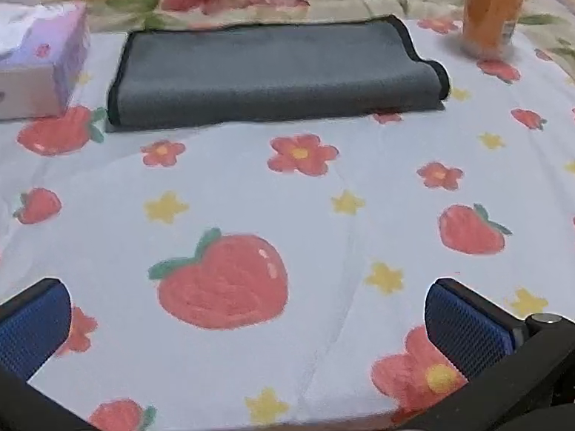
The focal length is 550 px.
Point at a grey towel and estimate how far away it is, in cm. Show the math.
Position in the image: (240, 73)
Edges: (113, 82), (434, 62)
Apparent size = √((434 - 113)² + (82 - 62)²) = 322 px
Real size ≈ 29.9 cm
Depth = focal length × real size / apparent size = 550 × 29.9 / 322 = 51.1 cm
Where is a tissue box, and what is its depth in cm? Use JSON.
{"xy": [26, 83], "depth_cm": 45.9}
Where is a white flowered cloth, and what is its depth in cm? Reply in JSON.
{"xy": [244, 273], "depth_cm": 33.0}
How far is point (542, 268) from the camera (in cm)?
32.2
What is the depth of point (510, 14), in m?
0.535
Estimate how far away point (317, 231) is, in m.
0.359
